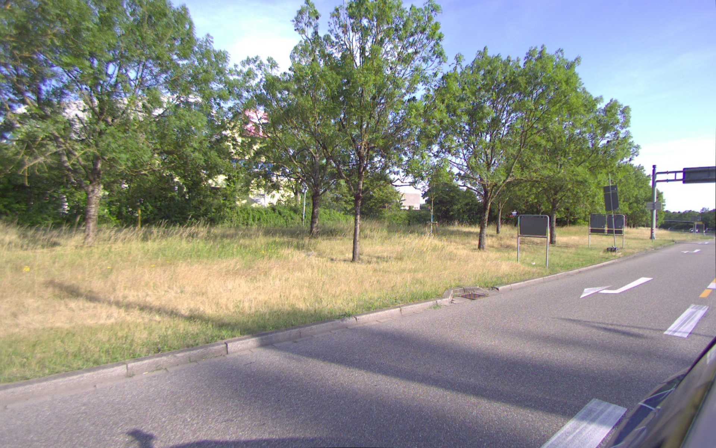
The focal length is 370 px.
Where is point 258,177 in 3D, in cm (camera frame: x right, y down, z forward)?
(-510, -221, 1990)

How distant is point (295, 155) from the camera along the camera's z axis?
21.4 m

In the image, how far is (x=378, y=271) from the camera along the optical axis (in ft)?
31.6

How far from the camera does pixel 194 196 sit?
91.6 feet

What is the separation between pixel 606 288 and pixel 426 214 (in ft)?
119

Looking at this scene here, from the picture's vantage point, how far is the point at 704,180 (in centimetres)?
3549

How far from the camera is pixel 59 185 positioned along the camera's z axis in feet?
81.2

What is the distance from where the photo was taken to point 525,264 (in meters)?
11.7

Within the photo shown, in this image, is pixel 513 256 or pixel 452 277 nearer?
pixel 452 277

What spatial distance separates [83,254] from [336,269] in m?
6.90

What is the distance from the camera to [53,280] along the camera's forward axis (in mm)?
7581

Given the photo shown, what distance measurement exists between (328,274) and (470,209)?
4454 cm

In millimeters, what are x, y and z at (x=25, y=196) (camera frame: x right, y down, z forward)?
(-19547, -1350, 22082)

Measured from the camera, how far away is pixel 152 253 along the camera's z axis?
1134 centimetres

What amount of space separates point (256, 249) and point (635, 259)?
15674 mm

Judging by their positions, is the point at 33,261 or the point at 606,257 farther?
the point at 606,257

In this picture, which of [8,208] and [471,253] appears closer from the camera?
[471,253]

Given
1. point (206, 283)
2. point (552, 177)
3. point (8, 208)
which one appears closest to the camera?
point (206, 283)

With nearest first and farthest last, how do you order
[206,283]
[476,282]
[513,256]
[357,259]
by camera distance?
[206,283]
[476,282]
[357,259]
[513,256]

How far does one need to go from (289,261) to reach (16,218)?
70.6 feet

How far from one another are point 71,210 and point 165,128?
14.6m

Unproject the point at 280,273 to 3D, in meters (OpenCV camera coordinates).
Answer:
(-1.85, 1.30, 9.41)

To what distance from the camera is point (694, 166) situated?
36.2 meters
